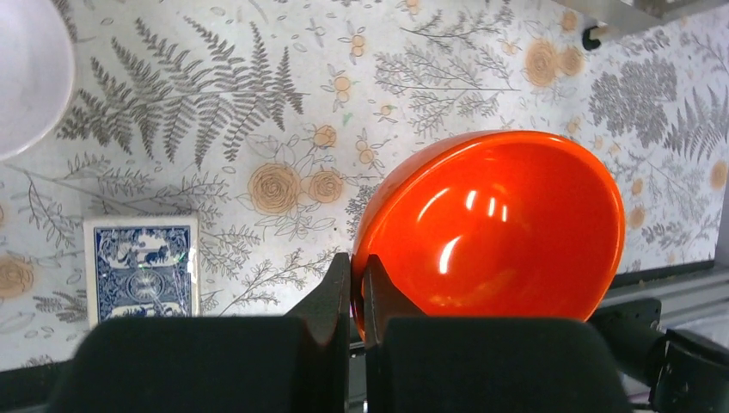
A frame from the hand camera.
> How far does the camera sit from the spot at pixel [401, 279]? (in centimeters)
17.0cm
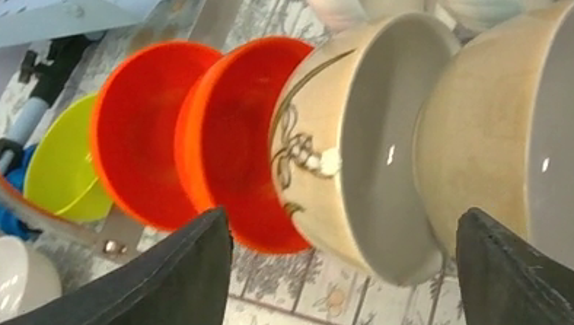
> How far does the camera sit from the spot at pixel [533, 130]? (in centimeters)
18.3cm
